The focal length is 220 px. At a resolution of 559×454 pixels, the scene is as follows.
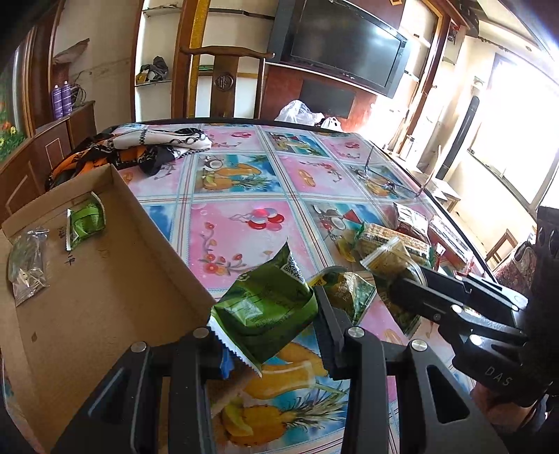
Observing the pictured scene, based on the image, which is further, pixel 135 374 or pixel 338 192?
pixel 338 192

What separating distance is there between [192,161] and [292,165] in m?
0.18

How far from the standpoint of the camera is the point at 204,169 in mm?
319

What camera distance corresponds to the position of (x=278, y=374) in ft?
0.46

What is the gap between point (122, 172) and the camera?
0.28 m

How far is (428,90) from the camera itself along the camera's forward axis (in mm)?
1489

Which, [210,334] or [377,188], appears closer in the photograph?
[210,334]

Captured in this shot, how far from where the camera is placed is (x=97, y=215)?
166 millimetres

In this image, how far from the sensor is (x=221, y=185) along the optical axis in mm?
294

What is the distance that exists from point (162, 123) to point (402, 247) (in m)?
0.58

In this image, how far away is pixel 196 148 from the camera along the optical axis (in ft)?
1.13

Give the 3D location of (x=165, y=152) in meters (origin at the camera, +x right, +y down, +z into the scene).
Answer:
(-0.179, -0.131, 0.289)

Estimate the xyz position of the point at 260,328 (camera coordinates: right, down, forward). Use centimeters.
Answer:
(-0.7, 3.7, 8.1)

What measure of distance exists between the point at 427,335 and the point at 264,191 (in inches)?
11.29

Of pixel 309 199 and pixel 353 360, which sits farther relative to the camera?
pixel 309 199

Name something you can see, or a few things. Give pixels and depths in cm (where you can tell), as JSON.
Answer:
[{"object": "clear bag", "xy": [28, 258]}, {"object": "green snack packet", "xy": [266, 307], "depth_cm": 8.8}, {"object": "wooden chair", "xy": [227, 70], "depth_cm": 78.4}, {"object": "small green packet", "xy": [86, 222]}, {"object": "cardboard box", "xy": [105, 279], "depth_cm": 14.7}, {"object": "patterned scarf", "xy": [157, 147], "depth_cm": 29.1}]

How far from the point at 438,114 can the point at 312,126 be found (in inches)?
94.38

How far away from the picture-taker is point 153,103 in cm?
103.1
